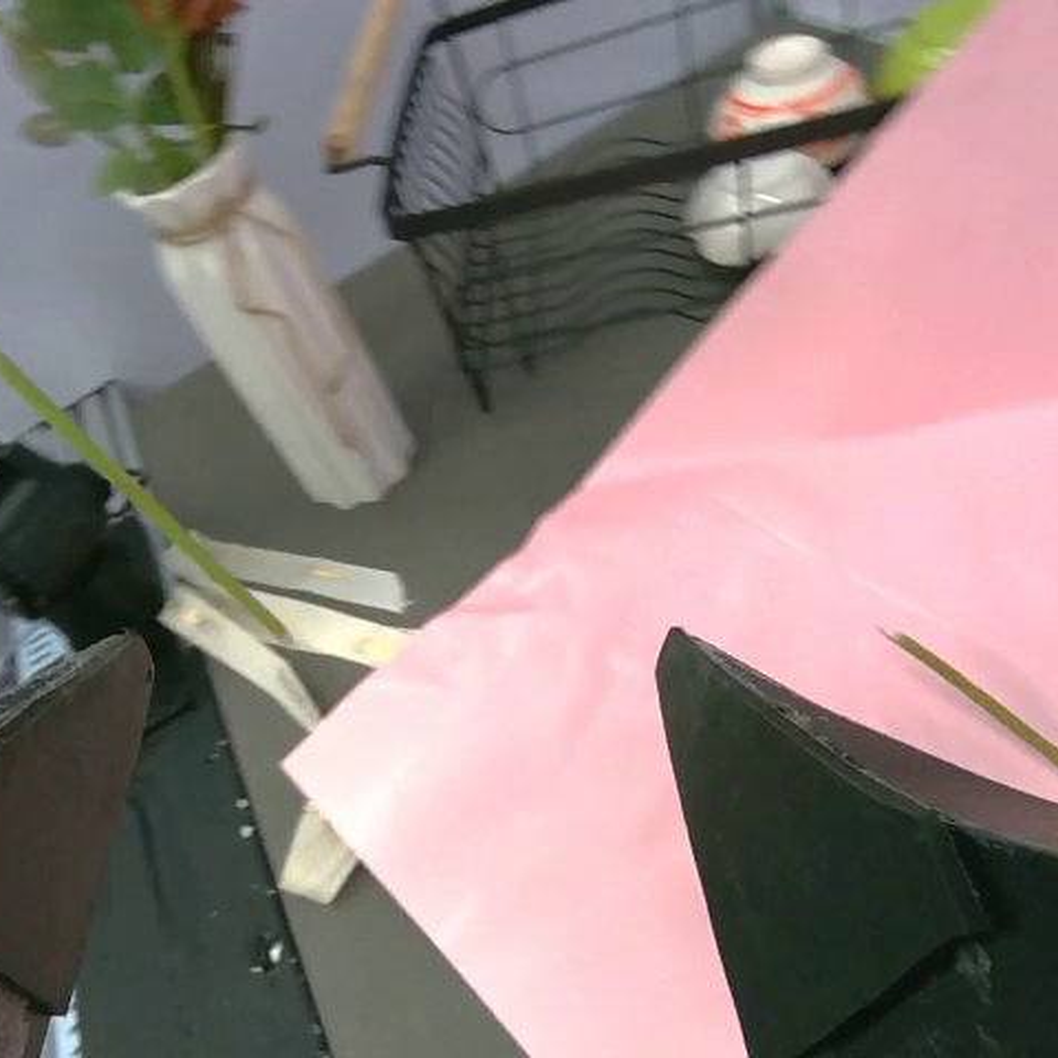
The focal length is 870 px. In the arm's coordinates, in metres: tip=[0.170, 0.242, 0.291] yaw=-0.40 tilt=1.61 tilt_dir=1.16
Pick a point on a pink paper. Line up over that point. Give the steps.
Pink paper: pixel (889, 446)
Spot straight below the gripper: (637, 1031)
Offset right in the image ≈ 0.182 m
Offset up in the image ≈ 0.265 m
Image right, in the arm's axes = (cos(yaw), sin(yaw)) = (cos(-0.40), sin(-0.40)) = (0.921, -0.389)
Image up, in the arm's axes = (-sin(yaw), cos(yaw)) = (0.389, 0.921)
Move = offset right * image right + offset up * image up = 0.182 * (0.921, -0.389) + 0.265 * (0.389, 0.921) = (0.271, 0.173) m
Goal = tip + move = (0.170, 0.242) + (0.271, 0.173) = (0.441, 0.415) m
Length of the move = sqrt(0.271^2 + 0.173^2) = 0.322 m
Lined up before moving (within 0.02 m)? 0.322 >= 0.02, so no
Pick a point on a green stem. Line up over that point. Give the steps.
Green stem: pixel (1030, 737)
Spot straight below the gripper: (637, 1031)
Offset right in the image ≈ 0.179 m
Offset up in the image ≈ 0.092 m
Image right, in the arm's axes = (cos(yaw), sin(yaw)) = (cos(-0.40), sin(-0.40)) = (0.921, -0.389)
Image up, in the arm's axes = (-sin(yaw), cos(yaw)) = (0.389, 0.921)
Move = offset right * image right + offset up * image up = 0.179 * (0.921, -0.389) + 0.092 * (0.389, 0.921) = (0.201, 0.015) m
Goal = tip + move = (0.170, 0.242) + (0.201, 0.015) = (0.371, 0.257) m
Length of the move = sqrt(0.201^2 + 0.015^2) = 0.202 m
Lined up before moving (within 0.02 m)? 0.202 >= 0.02, so no
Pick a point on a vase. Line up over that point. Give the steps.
Vase: pixel (236, 263)
Spot straight below the gripper: (637, 1031)
Offset right in the image ≈ -0.126 m
Offset up in the image ≈ 0.326 m
Image right, in the arm's axes = (cos(yaw), sin(yaw)) = (cos(-0.40), sin(-0.40)) = (0.921, -0.389)
Image up, in the arm's axes = (-sin(yaw), cos(yaw)) = (0.389, 0.921)
Move = offset right * image right + offset up * image up = -0.126 * (0.921, -0.389) + 0.326 * (0.389, 0.921) = (0.011, 0.349) m
Goal = tip + move = (0.170, 0.242) + (0.011, 0.349) = (0.181, 0.591) m
Length of the move = sqrt(0.011^2 + 0.349^2) = 0.349 m
Lined up before moving (within 0.02 m)? 0.349 >= 0.02, so no
